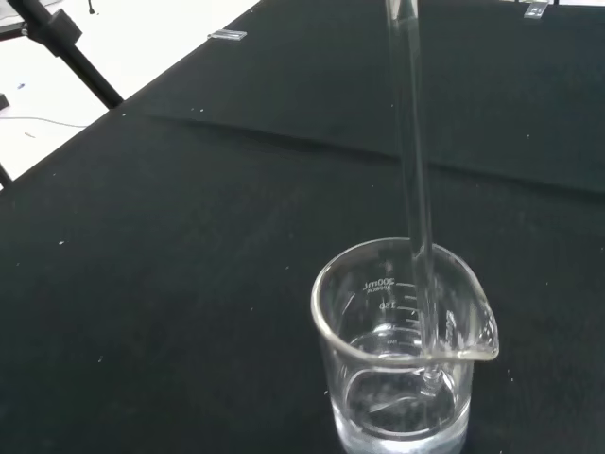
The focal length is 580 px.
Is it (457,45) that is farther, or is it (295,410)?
(457,45)

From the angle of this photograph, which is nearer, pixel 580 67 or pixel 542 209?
pixel 542 209

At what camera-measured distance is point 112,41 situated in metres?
2.57

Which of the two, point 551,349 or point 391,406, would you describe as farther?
point 551,349

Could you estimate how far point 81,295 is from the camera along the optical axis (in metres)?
0.39

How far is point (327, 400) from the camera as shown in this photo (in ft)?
1.01

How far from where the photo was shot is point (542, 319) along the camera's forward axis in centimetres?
33.0

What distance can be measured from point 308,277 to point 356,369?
0.13 m

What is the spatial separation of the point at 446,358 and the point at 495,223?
0.21m

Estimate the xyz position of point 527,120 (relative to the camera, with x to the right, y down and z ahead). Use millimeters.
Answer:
(183, -88, 479)

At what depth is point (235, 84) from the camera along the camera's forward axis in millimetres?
588

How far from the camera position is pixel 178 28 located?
8.465 ft

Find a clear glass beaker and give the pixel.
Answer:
[402, 355]

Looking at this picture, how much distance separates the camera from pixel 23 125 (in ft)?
6.85

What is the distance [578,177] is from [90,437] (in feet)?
1.18

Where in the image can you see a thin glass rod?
[414, 189]

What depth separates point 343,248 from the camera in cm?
39.1

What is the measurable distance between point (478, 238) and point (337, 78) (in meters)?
0.26

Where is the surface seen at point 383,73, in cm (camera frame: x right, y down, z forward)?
(7.7, -15.3, 57.1)
